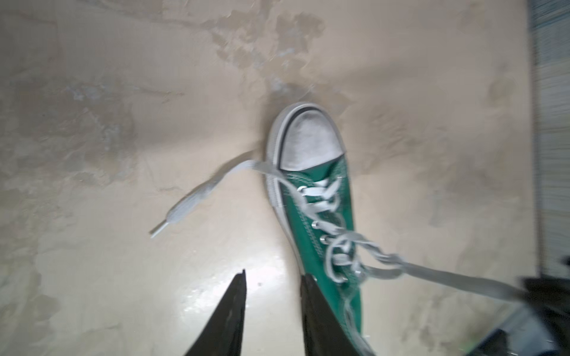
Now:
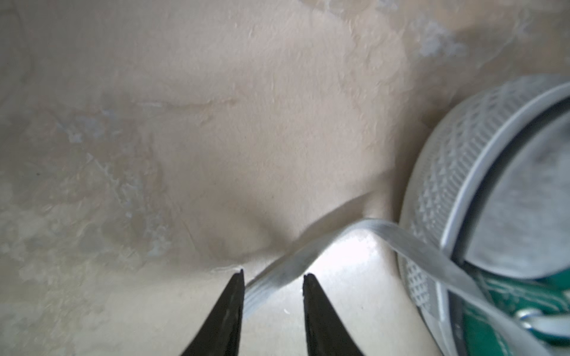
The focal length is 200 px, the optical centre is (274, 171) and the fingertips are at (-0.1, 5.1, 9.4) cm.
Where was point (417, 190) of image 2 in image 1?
[269, 146]
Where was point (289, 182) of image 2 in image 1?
[210, 140]
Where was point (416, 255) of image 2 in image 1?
[267, 170]
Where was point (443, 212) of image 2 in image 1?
[274, 149]
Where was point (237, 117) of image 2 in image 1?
[183, 102]
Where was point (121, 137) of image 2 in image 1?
[111, 101]
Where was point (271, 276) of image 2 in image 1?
[197, 192]
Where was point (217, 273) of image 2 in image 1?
[162, 191]
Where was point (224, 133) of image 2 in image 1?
[175, 109]
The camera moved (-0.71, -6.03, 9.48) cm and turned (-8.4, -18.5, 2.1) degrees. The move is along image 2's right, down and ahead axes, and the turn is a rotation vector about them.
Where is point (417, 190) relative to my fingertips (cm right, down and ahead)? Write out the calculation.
In image 1: (269, 146)
Lens distortion: small
Without the rotation = (269, 146) rotated by (8.4, 18.5, -2.1) degrees = (335, 112)
Shift in x = 335 - 417 = -82 px
Pixels from centre = 335 - 274 = 61 px
Depth = (focal length × move right - pixels from centre × move ahead) / shift = (200 × (-0.71) - 61 × 9.48) / (-82) = (-142 - 578.28) / (-82) = -720.28 / (-82) = 8.8 cm
Right of the camera = (x - centre x) × depth / focal length = (417 - 274) × 8.8 / 200 = 6.3 cm
Down from the camera = (y - centre y) × depth / focal length = (190 - 171) × 8.8 / 200 = 0.8 cm
From the fingertips = (right, down, depth) - fingertips = (6.3, 0.8, 8.8) - (-0.1, 5.1, 9.4) = (6.4, -4.3, -0.6) cm
Would closing now pinch that exact spot? no
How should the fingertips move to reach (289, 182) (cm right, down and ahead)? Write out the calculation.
In image 1: (210, 140)
Lens distortion: small
Without the rotation = (210, 140) rotated by (8.4, 18.5, -2.1) degrees = (274, 112)
Shift in y = 112 - 182 = -70 px
Pixels from centre = 112 - 171 = -59 px
Depth = (focal length × move down - pixels from centre × move ahead) / shift = (200 × (-6.03) - (-59) × 9.48) / (-70) = (-1206 - (-559.32)) / (-70) = -646.68 / (-70) = 9.2 cm
Right of the camera = (x - centre x) × depth / focal length = (289 - 274) × 9.2 / 200 = 0.7 cm
Down from the camera = (y - centre y) × depth / focal length = (182 - 171) × 9.2 / 200 = 0.5 cm
From the fingertips = (right, down, depth) - fingertips = (0.7, 0.5, 9.2) - (-0.1, 5.1, 9.4) = (0.8, -4.6, -0.2) cm
Would closing now pinch that exact spot? no
